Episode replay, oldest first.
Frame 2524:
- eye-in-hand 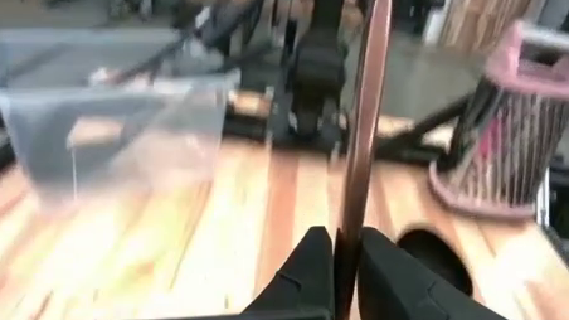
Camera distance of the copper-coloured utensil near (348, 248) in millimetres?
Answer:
92 millimetres
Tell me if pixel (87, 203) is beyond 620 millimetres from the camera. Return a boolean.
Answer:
False
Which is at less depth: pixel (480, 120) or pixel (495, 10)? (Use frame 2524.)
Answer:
Pixel (480, 120)
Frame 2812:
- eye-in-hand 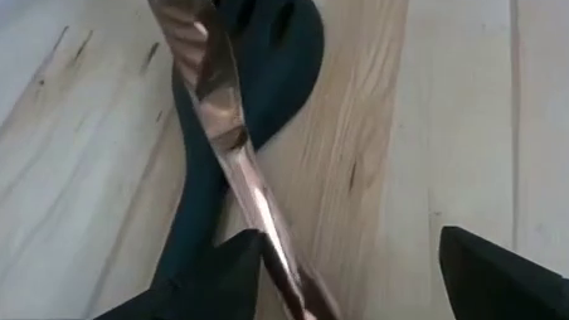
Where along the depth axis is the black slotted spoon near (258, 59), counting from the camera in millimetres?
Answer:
147 millimetres
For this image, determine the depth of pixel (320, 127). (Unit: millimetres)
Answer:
143 millimetres
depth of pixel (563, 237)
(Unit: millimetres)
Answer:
122 millimetres
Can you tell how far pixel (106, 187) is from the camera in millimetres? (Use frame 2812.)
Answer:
134 millimetres
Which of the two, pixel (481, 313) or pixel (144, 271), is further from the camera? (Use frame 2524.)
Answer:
Pixel (144, 271)
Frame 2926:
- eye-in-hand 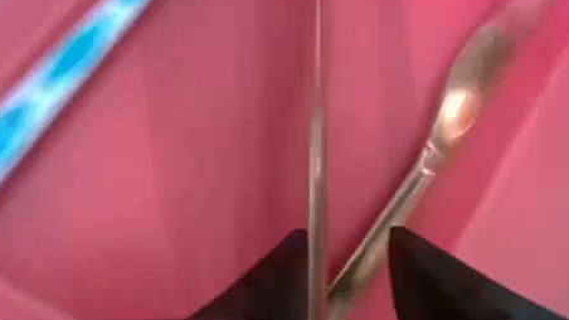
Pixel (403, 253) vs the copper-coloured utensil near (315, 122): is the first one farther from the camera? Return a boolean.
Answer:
False
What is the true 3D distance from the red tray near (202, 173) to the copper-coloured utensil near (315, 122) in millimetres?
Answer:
46 millimetres
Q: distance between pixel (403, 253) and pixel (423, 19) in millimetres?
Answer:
119 millimetres
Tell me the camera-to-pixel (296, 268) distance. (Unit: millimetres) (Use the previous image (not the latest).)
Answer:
112 millimetres
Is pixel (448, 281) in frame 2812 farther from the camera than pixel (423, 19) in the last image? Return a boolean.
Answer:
False
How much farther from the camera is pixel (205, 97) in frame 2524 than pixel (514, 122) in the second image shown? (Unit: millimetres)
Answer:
335 millimetres
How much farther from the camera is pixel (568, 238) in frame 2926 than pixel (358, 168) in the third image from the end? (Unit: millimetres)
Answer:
76 millimetres
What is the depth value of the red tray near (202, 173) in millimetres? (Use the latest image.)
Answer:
148 millimetres
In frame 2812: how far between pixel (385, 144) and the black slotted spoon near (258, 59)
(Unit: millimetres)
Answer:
54 millimetres
